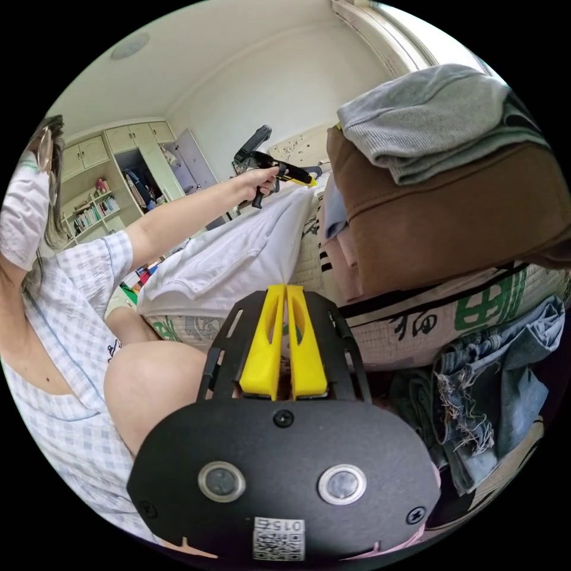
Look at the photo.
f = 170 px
Query: Is the spot at pixel 329,278 out past 32 cm from the camera?
Result: nope
Query: Can you tell how far the spot at pixel 288,144 is from the camera in cm? No need to be exact.
Result: about 200 cm
Query: Distance of the spot at pixel 319,286 relative to the spot at pixel 200,293 in cm? No need to be exact.
Result: about 24 cm
Query: camera to the spot at pixel 200,293 distance pls
(Unit: cm) No need to be exact.
Result: about 32 cm
